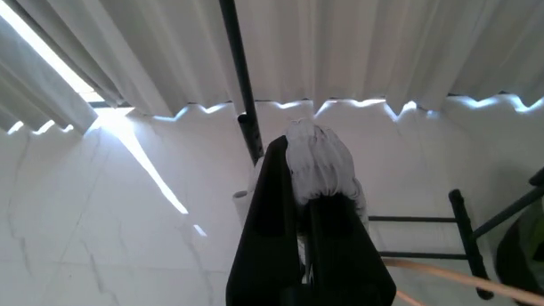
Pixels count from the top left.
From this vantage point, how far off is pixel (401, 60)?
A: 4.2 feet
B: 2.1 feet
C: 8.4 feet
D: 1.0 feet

A

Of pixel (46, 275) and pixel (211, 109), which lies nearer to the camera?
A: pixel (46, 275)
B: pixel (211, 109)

A

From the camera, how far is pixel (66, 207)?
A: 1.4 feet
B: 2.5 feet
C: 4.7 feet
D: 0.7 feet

C

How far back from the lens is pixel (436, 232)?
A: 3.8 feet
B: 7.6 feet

A

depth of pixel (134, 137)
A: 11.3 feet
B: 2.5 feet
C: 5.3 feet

C

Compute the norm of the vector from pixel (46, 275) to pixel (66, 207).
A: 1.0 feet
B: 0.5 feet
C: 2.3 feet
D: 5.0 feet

A

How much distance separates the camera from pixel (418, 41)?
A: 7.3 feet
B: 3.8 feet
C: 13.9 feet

B

